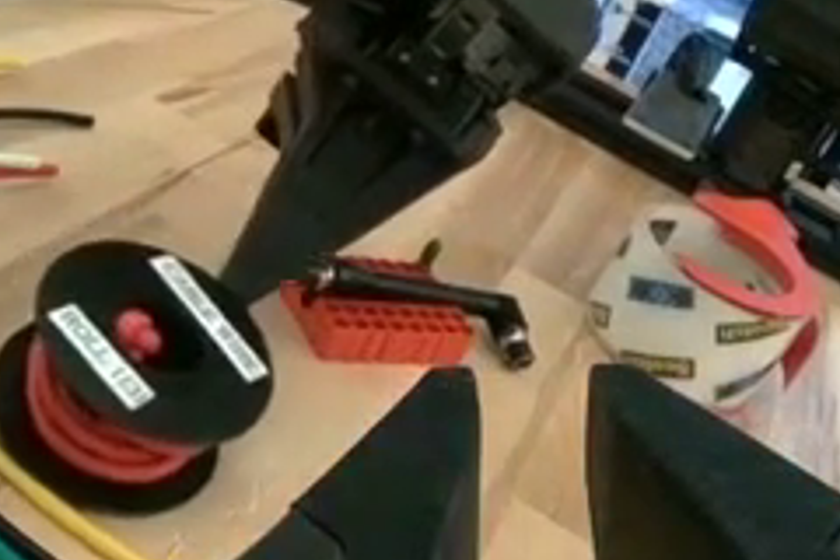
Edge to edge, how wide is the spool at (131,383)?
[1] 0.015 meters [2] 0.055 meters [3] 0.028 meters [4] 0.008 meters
[2]
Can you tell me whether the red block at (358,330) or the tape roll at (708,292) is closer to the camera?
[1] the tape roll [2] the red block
[2]
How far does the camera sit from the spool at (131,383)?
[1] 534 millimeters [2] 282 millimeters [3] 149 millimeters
[2]
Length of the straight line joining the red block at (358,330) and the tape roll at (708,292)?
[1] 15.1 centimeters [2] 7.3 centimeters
[1]
